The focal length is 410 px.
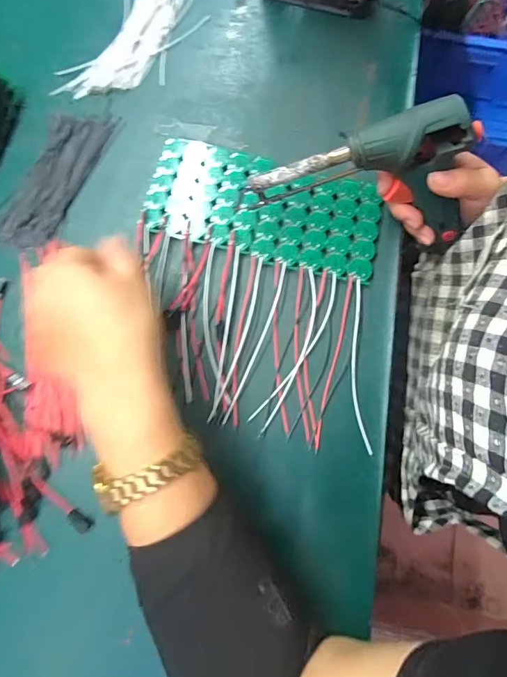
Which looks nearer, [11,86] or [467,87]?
[11,86]

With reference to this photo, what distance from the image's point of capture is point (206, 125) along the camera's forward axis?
38.2cm

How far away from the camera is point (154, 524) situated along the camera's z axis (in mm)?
256

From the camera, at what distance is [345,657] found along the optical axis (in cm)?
24.2

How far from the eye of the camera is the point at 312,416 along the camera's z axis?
34.2 cm

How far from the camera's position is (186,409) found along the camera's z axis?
352 mm

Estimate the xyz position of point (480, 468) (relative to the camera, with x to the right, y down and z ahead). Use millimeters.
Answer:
(109, 59, 202)

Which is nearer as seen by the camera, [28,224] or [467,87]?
[28,224]

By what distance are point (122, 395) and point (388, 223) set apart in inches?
10.34

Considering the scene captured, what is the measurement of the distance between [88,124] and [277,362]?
1.012 feet

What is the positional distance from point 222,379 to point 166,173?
0.200 meters

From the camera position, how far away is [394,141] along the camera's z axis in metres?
0.264

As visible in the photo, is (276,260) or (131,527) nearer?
(131,527)

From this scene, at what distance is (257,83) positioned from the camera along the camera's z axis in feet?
1.266

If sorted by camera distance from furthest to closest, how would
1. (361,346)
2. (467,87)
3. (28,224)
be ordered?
1. (467,87)
2. (28,224)
3. (361,346)

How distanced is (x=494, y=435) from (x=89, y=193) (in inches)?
14.95

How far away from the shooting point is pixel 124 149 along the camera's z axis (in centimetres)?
39.0

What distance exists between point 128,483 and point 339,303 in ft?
0.665

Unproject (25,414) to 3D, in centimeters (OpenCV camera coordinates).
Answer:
(-18.1, 5.4, 36.0)

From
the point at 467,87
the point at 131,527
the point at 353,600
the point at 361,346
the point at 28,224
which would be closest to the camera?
the point at 131,527

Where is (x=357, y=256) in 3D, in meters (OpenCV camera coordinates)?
(0.092, -0.074, 0.345)

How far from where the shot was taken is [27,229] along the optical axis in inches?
15.13

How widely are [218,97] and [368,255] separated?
0.230 meters
